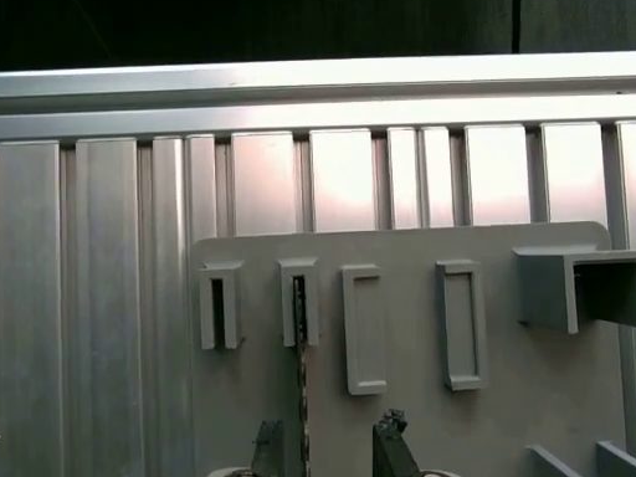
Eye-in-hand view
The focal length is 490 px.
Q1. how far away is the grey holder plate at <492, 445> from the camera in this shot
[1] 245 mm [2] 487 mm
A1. [1]

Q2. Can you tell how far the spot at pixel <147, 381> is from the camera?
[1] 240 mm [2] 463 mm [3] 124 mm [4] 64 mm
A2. [1]

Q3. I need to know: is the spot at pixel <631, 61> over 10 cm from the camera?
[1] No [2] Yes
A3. [2]

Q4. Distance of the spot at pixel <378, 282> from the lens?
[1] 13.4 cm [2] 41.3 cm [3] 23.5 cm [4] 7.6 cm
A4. [3]

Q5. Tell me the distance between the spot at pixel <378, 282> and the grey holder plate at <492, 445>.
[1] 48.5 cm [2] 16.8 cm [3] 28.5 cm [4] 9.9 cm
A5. [4]

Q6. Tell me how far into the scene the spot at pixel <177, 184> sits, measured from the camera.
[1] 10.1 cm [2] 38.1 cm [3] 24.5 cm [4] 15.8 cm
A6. [3]

